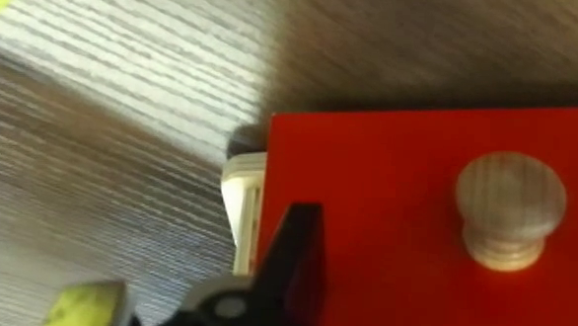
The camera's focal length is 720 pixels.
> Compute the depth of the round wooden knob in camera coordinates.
16.2 cm
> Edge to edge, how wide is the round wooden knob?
2.3 cm
